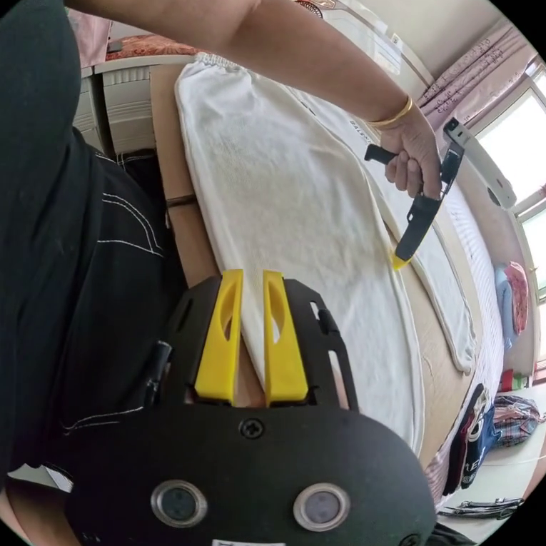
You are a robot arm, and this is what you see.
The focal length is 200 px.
Is the surface at (133, 347) farther from the camera than the surface at (346, 153)? (Y/N)
N

Roughly how much farther back than the surface at (98, 359) is the surface at (125, 208)? Tell me briefly.
Close to 6.1 cm.

whats closer to the camera the surface at (355, 153) or the surface at (315, 182)
Tell me briefly.
Going with the surface at (315, 182).

Could you estimate how far the surface at (260, 125) is from the camera? Tell me briefly.
The depth is 35.4 cm.

dist the surface at (125, 208) to the surface at (133, 347)? Tell me briefly.
The distance is about 16.5 cm.

